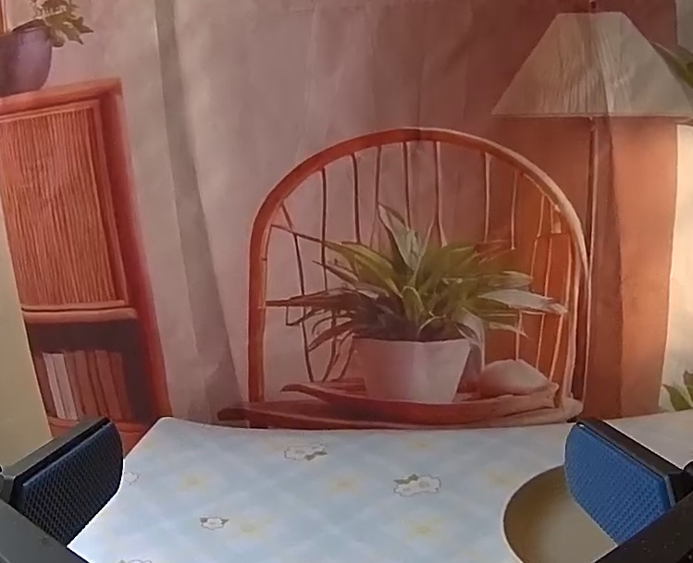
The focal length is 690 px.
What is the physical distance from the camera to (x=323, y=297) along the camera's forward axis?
825 millimetres

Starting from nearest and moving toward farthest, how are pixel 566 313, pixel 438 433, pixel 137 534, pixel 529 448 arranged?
pixel 137 534 < pixel 529 448 < pixel 438 433 < pixel 566 313

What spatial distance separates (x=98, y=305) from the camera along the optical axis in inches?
33.48

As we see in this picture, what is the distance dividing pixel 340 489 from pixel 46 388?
0.49 metres

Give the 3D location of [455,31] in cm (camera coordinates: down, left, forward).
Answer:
(-27.0, -11.9, 71.5)

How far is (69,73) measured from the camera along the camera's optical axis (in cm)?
76.0

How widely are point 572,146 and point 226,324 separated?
1.519ft

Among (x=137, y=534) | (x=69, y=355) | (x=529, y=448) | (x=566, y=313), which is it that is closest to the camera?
(x=137, y=534)

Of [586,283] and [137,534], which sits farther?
[586,283]

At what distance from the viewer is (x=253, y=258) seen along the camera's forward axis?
2.684 feet

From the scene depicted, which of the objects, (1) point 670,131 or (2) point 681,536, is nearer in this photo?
(2) point 681,536

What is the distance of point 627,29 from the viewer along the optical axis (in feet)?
2.28

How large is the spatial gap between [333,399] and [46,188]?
449 millimetres

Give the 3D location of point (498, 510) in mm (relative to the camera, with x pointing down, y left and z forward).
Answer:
(205, -135, 588)

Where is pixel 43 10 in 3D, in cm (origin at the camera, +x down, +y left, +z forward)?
(-32.6, 36.7, 74.0)

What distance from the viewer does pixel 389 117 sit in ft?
2.46

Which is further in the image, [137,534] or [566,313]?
[566,313]

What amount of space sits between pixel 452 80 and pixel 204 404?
506 millimetres

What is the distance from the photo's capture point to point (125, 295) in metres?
0.84

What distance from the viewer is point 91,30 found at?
74.4 centimetres

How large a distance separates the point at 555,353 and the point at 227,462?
408 millimetres

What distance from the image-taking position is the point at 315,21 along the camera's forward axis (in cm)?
72.5

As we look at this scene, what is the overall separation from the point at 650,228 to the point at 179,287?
573 mm
